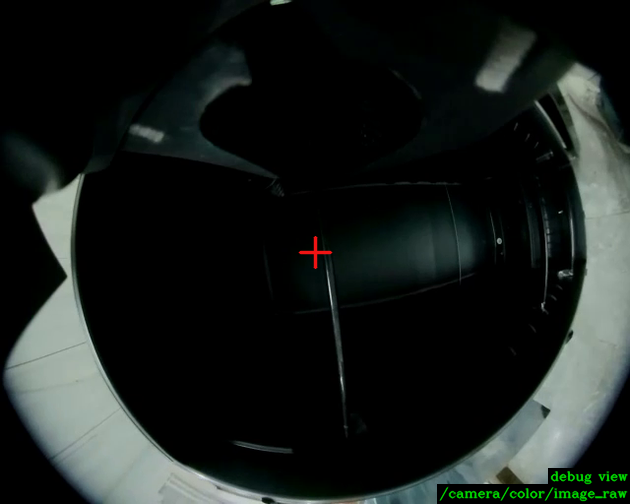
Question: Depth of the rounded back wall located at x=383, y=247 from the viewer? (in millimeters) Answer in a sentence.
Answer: Judging by eye, the rounded back wall located at x=383, y=247 is 307 mm from the camera.

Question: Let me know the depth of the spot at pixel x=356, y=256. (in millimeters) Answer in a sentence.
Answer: Judging by eye, the spot at pixel x=356, y=256 is 311 mm from the camera.

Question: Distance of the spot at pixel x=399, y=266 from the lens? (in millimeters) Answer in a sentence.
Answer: The estimated depth of the spot at pixel x=399, y=266 from the camera is 305 mm.

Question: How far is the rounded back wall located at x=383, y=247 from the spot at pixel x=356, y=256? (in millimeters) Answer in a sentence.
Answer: From the rounded back wall located at x=383, y=247 to the spot at pixel x=356, y=256 it is 63 mm.

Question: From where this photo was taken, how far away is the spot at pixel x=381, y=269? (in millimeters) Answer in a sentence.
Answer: Measured from the camera, the spot at pixel x=381, y=269 is 307 mm away.

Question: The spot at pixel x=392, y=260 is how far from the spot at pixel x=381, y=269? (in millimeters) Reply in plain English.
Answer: Straight-line distance, the spot at pixel x=381, y=269 to the spot at pixel x=392, y=260: 32 mm.

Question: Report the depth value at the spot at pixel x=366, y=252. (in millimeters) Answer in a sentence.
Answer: The z-distance from the camera to the spot at pixel x=366, y=252 is 309 mm.

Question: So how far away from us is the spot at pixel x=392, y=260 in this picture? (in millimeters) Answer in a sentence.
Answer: The z-distance from the camera to the spot at pixel x=392, y=260 is 306 mm.

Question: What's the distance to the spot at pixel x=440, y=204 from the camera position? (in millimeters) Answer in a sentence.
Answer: Measured from the camera, the spot at pixel x=440, y=204 is 297 mm away.

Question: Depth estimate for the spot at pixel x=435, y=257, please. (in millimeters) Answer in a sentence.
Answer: The camera depth at the spot at pixel x=435, y=257 is 299 mm.

